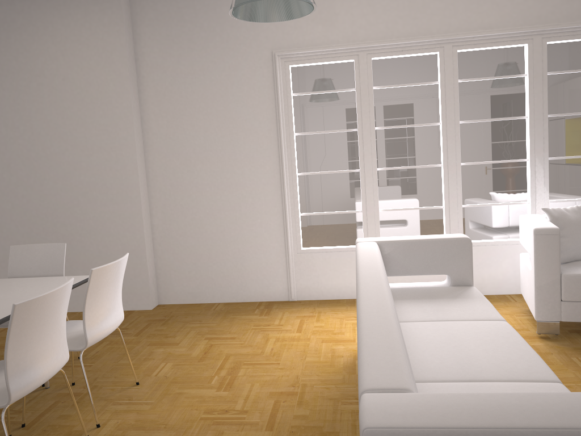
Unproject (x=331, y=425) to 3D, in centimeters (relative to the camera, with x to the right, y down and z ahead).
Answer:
(22, 120, 277)

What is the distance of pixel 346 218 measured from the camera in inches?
201

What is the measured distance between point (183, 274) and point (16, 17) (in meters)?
3.09

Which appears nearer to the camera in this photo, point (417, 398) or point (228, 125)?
point (417, 398)

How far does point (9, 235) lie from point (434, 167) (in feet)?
14.7

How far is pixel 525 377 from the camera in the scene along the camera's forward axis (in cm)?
207

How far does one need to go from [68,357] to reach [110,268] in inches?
21.8

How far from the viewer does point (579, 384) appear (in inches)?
120

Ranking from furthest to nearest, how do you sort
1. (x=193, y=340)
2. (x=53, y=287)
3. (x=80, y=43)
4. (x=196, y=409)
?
(x=80, y=43) → (x=193, y=340) → (x=53, y=287) → (x=196, y=409)

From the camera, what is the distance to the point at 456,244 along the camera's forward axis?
3.49 meters

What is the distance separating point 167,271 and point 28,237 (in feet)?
4.91

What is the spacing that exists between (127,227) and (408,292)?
3.05m

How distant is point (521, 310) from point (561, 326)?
17.9 inches

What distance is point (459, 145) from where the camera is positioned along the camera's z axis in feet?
15.9

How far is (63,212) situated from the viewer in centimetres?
522

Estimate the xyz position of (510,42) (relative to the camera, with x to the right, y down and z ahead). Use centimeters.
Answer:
(205, -154, 468)

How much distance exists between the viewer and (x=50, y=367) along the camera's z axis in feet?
8.21

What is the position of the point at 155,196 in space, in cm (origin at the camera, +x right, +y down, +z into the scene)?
(-142, -11, 527)

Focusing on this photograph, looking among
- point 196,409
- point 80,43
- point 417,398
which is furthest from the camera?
point 80,43

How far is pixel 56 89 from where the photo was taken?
509 cm

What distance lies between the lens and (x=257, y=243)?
5191 millimetres

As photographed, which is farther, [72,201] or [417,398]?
[72,201]

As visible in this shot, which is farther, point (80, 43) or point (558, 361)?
point (80, 43)
